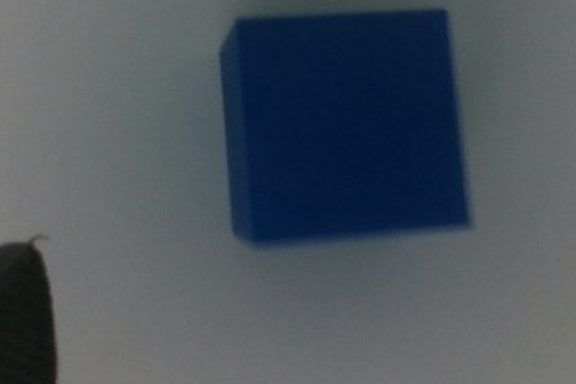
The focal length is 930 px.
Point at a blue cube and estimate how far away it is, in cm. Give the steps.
Pixel: (339, 96)
Edges: (336, 14), (351, 235)
Size in pixels = √((351 − 336)² + (235 − 14)²) = 222 px
True size ≈ 4.8 cm
Distance = focal length × true size / size in pixels = 930 × 4.8 / 222 = 20.1 cm
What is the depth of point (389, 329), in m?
0.247
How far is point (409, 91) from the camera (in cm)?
20.6
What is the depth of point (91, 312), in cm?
23.7
